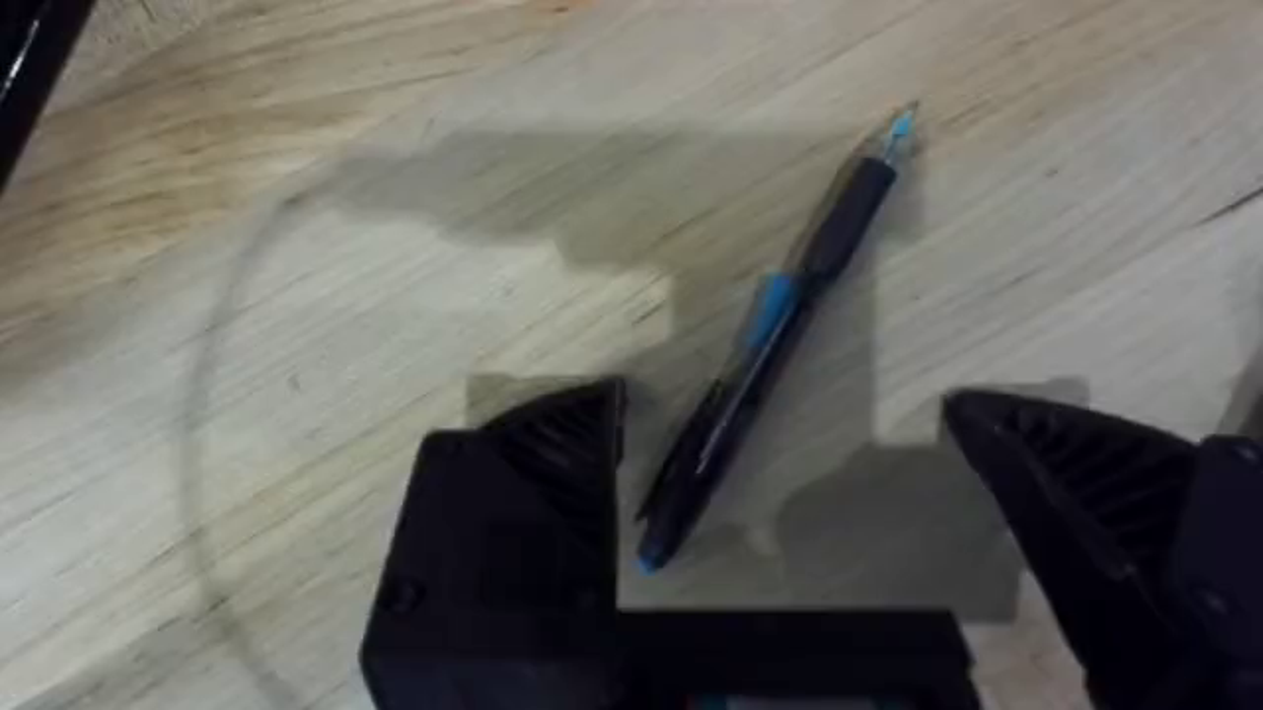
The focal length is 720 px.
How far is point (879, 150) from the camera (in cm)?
20.2
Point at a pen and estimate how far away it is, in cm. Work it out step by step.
Pixel: (707, 442)
Edge pixels: (639, 560), (902, 113)
Size in pixels = sqrt((902 - 639)**2 + (560 - 113)**2) = 519 px
Actual size ~ 14.5 cm
Depth = focal length * actual size / size in pixels = 720 * 14.5 / 519 = 20.1 cm
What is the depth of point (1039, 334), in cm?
20.8
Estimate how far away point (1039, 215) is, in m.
0.205
